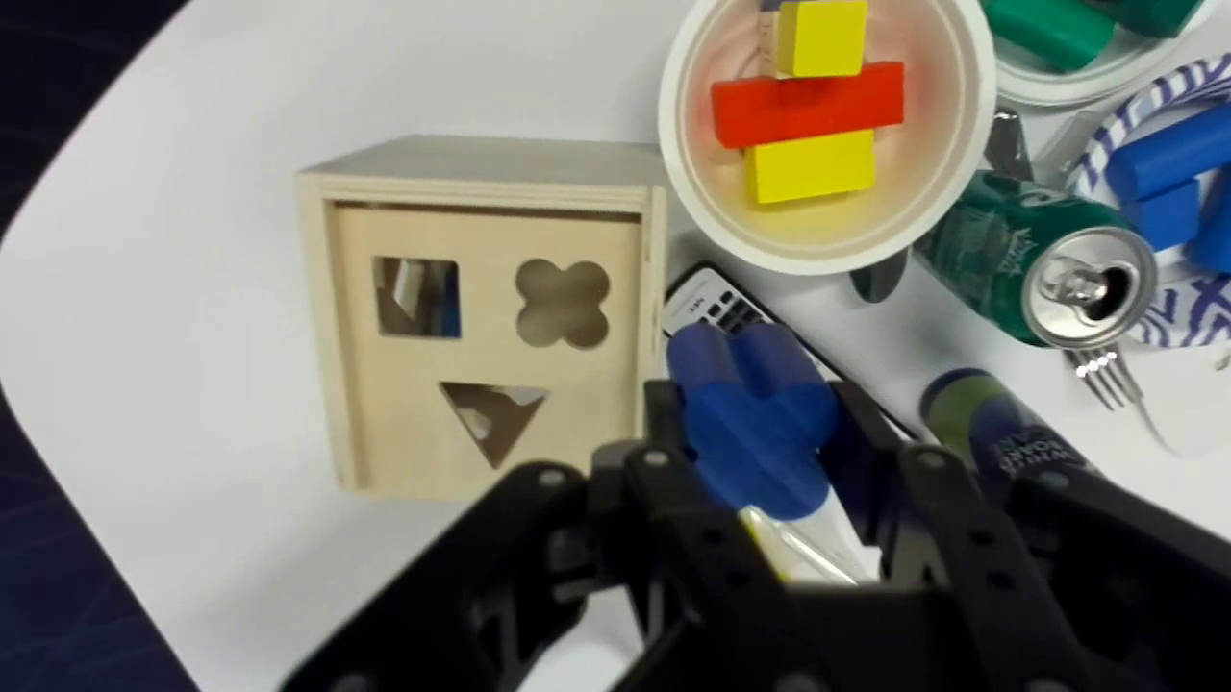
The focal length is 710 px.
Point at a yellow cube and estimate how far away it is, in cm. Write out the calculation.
Position in the image: (814, 166)
Edge pixels: (746, 176), (873, 158)
Size in pixels = √((873 - 746)² + (176 - 158)²) = 128 px
Real size ≈ 6.4 cm
Depth = focal length · real size / size in pixels = 710 · 6.4 / 128 = 35.5 cm
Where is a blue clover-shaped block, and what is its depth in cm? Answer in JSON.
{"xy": [754, 390], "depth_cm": 16.0}
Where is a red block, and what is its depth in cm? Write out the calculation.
Position in the image: (771, 109)
Edge pixels: (716, 117), (903, 91)
Size in pixels = √((903 - 716)² + (117 - 91)²) = 189 px
Real size ≈ 9.1 cm
Depth = focal length · real size / size in pixels = 710 · 9.1 / 189 = 34.2 cm
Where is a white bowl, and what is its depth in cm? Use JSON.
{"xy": [831, 234], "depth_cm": 36.3}
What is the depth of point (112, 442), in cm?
46.8
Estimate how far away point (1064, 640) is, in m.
0.076
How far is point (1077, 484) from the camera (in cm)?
11.6
